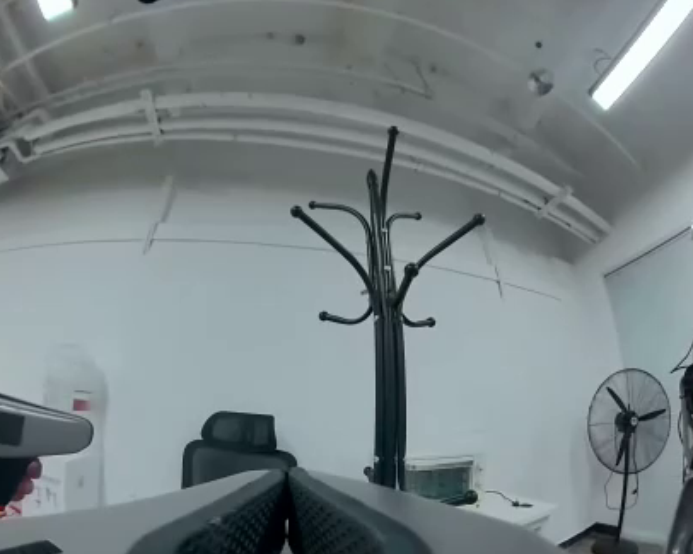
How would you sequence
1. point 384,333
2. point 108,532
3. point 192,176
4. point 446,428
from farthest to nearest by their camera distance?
1. point 192,176
2. point 446,428
3. point 384,333
4. point 108,532

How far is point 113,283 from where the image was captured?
122.1 cm

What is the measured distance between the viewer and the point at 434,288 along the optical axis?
69.93 inches

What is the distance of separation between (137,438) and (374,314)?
1.378 metres

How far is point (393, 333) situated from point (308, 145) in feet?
5.149

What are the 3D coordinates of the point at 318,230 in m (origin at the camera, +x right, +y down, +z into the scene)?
(-0.050, -0.086, 0.490)

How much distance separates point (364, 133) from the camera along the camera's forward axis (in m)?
1.678

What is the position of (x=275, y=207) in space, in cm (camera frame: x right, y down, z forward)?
(-47.7, -50.4, 179.6)

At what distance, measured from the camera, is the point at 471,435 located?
1.347 meters

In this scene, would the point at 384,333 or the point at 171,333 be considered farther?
the point at 171,333

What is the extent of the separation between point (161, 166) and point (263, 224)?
110.0 centimetres

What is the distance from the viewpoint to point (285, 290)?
4.878 feet

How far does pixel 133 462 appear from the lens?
797mm

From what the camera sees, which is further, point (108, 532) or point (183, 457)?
point (183, 457)

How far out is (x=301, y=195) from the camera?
1.907 meters

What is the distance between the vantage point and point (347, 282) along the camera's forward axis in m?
1.621

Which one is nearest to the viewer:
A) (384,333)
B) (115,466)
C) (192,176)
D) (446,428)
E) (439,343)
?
(384,333)

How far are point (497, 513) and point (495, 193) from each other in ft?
6.727

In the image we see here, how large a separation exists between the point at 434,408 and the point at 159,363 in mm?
1582

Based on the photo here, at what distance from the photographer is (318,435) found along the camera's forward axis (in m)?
1.138

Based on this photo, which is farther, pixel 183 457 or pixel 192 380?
pixel 192 380

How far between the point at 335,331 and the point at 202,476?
1021 millimetres

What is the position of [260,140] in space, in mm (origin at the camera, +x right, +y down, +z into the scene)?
(-514, -908, 1597)
